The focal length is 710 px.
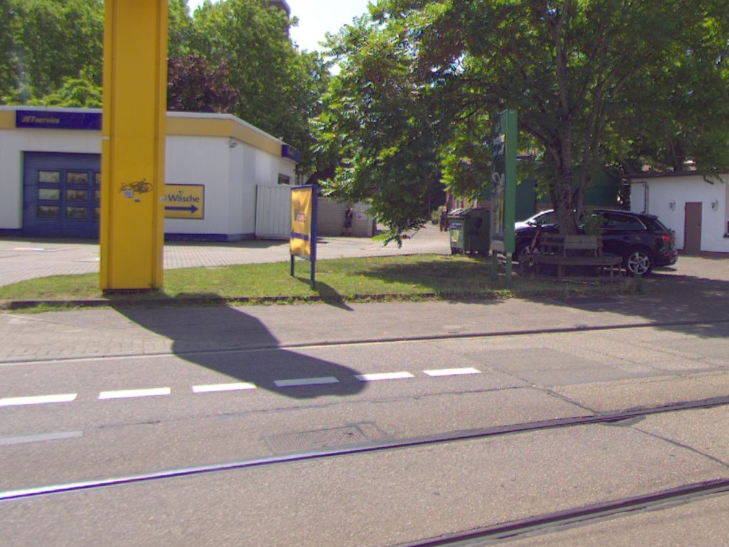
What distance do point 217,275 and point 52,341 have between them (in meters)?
4.34

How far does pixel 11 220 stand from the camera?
90.7 feet

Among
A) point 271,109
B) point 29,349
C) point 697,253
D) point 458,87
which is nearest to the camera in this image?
point 29,349

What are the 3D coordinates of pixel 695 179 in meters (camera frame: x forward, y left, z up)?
(26.46, -13.07, 3.52)

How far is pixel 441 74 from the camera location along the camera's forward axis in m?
15.7

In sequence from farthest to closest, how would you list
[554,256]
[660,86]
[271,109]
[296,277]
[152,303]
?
1. [271,109]
2. [660,86]
3. [554,256]
4. [296,277]
5. [152,303]

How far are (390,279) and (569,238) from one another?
4.68 metres

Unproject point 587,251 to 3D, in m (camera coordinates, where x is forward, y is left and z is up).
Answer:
(15.16, -4.92, 0.47)

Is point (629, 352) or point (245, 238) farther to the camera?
point (245, 238)

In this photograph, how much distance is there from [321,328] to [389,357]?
1949 mm

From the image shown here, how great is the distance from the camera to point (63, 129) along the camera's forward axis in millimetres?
27150

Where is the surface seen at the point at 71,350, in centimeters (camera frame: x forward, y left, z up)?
(805, 301, -75)

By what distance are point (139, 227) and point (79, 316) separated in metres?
1.89

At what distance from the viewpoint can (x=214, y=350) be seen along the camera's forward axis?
8123mm

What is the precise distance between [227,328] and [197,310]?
50.5 inches

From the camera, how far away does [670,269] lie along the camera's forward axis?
17875 millimetres

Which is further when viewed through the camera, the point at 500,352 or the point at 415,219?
the point at 415,219

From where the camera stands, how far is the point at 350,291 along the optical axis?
39.3 ft

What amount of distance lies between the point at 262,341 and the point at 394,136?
7.99 metres

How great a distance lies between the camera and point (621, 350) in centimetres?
792

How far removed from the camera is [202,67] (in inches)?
1646

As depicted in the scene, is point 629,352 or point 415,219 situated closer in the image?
point 629,352

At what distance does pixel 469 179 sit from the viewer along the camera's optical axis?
20706 millimetres
